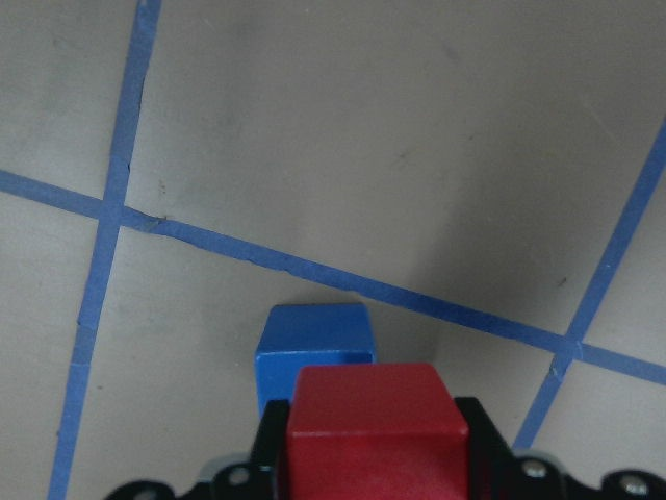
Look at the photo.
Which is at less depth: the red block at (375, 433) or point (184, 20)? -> The red block at (375, 433).
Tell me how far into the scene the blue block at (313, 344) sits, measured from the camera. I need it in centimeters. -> ~20.1 cm.
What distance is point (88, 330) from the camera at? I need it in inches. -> ~9.7 in.
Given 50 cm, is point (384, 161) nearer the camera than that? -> Yes.
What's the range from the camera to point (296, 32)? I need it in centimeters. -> ~20.9 cm.
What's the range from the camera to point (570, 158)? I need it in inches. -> ~8.8 in.
